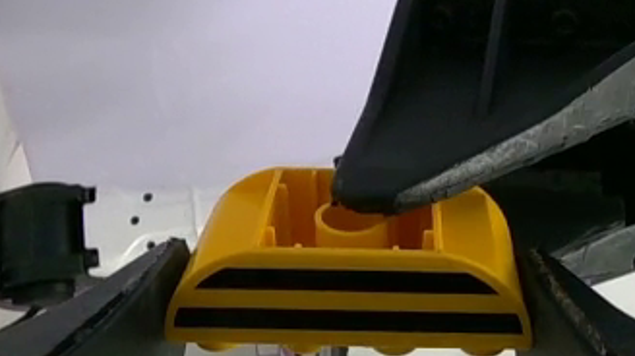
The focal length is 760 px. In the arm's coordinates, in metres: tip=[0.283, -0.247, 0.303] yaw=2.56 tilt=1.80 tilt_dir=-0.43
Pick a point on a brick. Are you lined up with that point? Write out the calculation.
Brick: at (345, 279)
Where the gripper would land if it went straight down: (350, 257)
Gap right in the image ≈ 0.019 m
Gap up in the image ≈ -0.016 m
Image right, in the arm's axes = (cos(yaw), sin(yaw)) = (cos(2.56), sin(2.56)) = (-0.836, 0.549)
Image up, in the arm's axes = (-sin(yaw), cos(yaw)) = (-0.549, -0.836)
Move = gap right · image right + gap up · image up = 0.019 · (-0.836, 0.549) + (-0.016) · (-0.549, -0.836) = (-0.007, 0.024) m
Target = tip + move = (0.283, -0.247) + (-0.007, 0.024) = (0.276, -0.223) m
Distance to move = √((-0.007)² + 0.024²) = 0.025 m
Lined up (within 0.02 m)? 0.025 ≥ 0.02, so no
